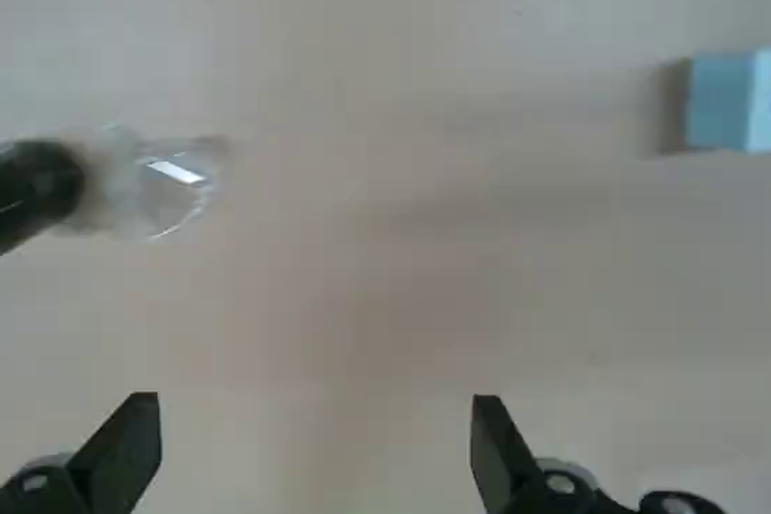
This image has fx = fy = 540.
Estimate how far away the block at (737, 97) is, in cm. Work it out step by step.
Physical size ≈ 8.9 cm
Endpoints: (737, 54), (737, 149)
Size in pixels = 149 - 54 = 95 px
Distance = focal length · physical size / size in pixels = 540 · 8.9 / 95 = 50.6 cm
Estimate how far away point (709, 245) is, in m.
0.607
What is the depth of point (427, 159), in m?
0.559
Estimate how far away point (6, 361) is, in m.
0.582
